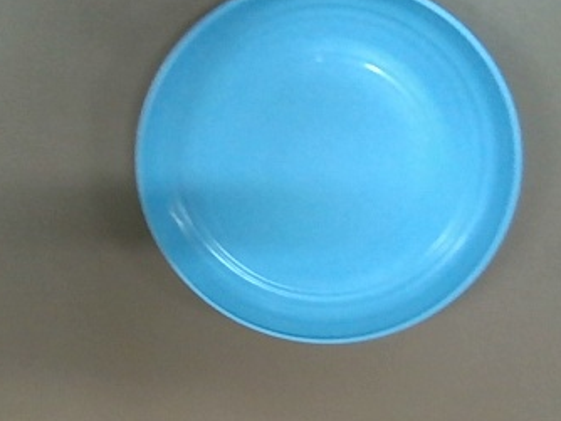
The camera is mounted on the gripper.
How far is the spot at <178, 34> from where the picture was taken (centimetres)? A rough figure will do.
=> 35
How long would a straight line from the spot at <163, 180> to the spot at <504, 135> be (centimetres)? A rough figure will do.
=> 18
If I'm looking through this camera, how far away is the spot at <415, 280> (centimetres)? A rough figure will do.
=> 37
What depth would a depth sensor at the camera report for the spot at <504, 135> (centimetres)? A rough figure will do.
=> 33
